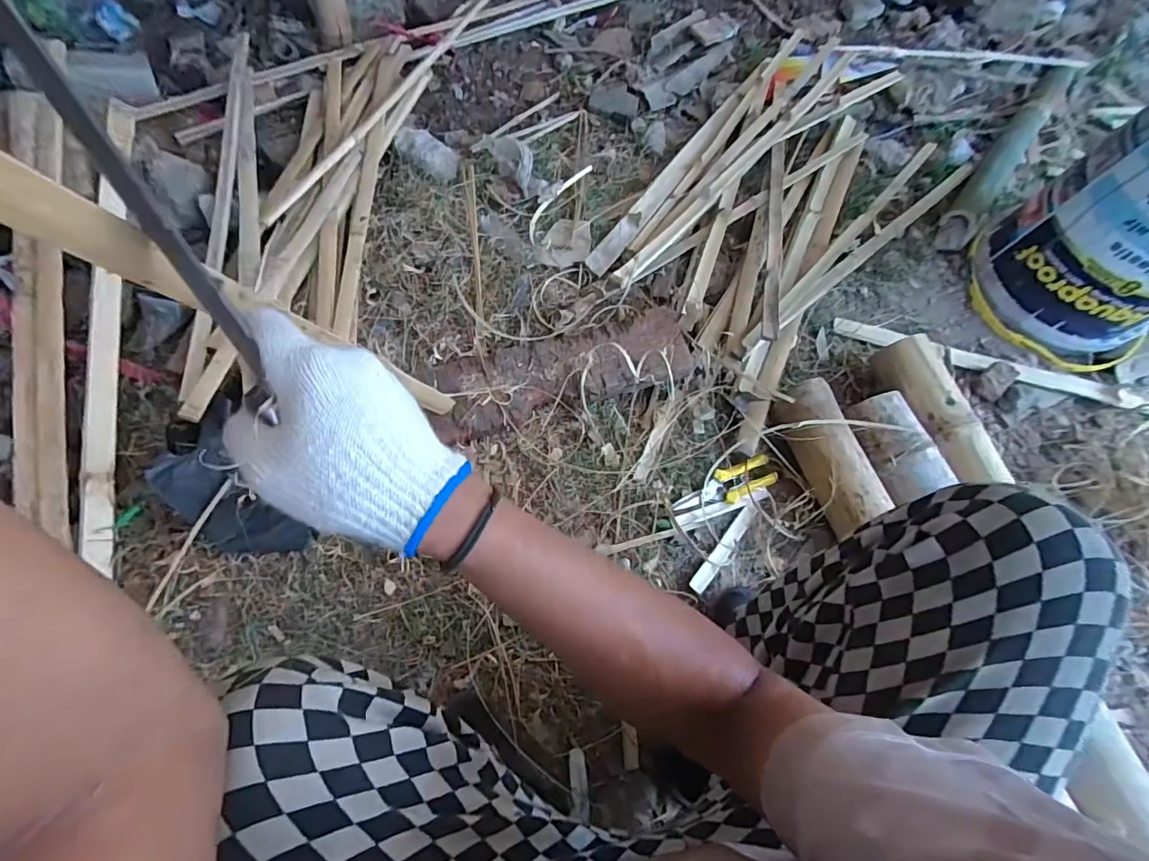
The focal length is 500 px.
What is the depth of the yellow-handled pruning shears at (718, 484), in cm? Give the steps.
Opposite edges: (671, 509), (777, 472)
Actual span across the view ≈ 16.7 cm
Span in pixels = √((777 - 671)² + (509 - 472)²) = 112 px
Depth = focal length × actual span / span in pixels = 500 × 16.7 / 112 = 74.6 cm
